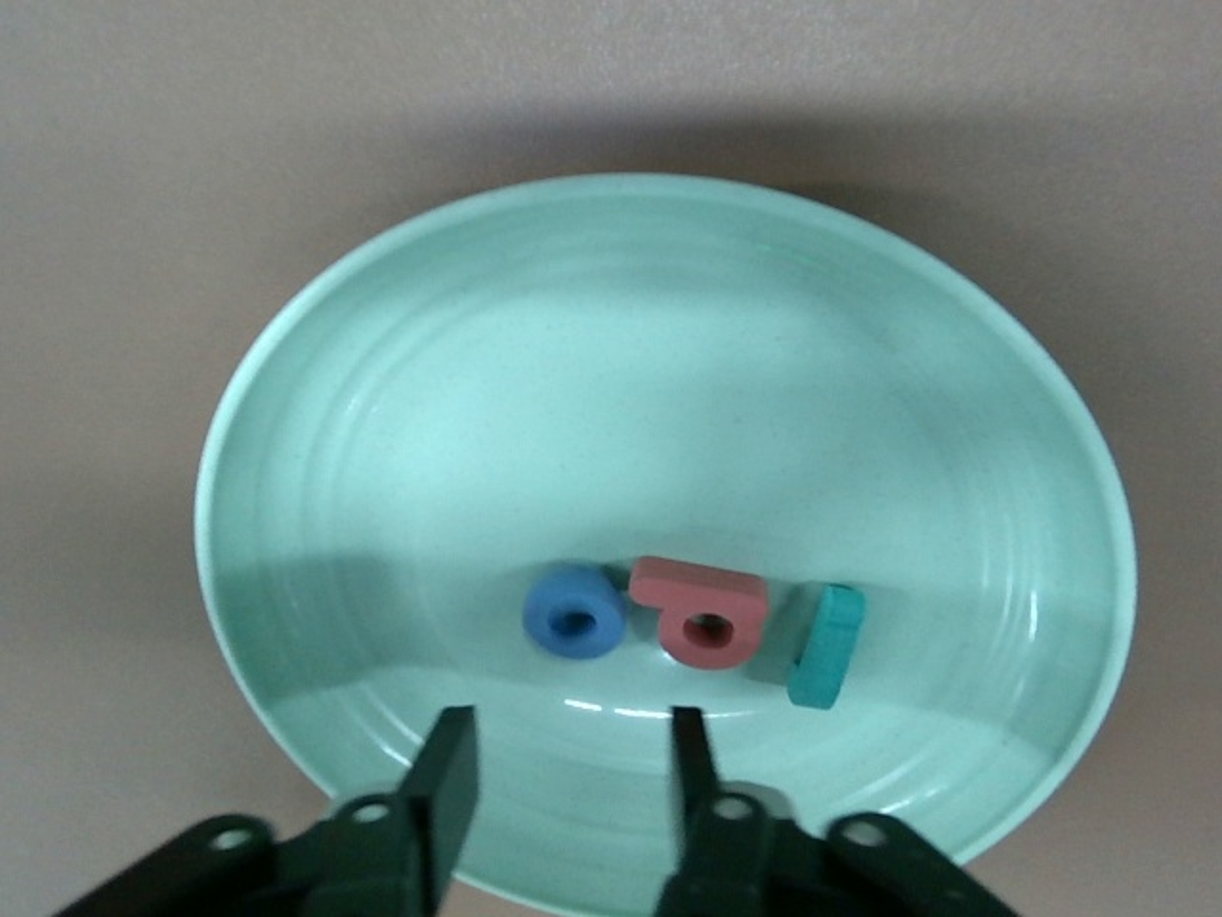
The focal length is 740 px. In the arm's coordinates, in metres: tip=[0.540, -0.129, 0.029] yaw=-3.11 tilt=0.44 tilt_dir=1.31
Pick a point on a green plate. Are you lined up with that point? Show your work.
Green plate: at (608, 371)
Where the gripper would land: (589, 662)
Offset right in the picture: about 0.006 m
Offset up in the picture: about 0.078 m
Picture right, in the arm's axes = (cos(yaw), sin(yaw)) = (cos(-3.11), sin(-3.11)) = (-1.000, -0.032)
Picture up, in the arm's axes = (-sin(yaw), cos(yaw)) = (0.032, -1.000)
Move = offset right * picture right + offset up * picture up = 0.006 * (-1.000, -0.032) + 0.078 * (0.032, -1.000) = (-0.004, -0.078) m
New position = tip + move = (0.540, -0.129) + (-0.004, -0.078) = (0.536, -0.207) m
Length of the move = sqrt((-0.004)^2 + (-0.078)^2) = 0.078 m
Lined up (within 0.02 m)? 0.078 >= 0.02, so no
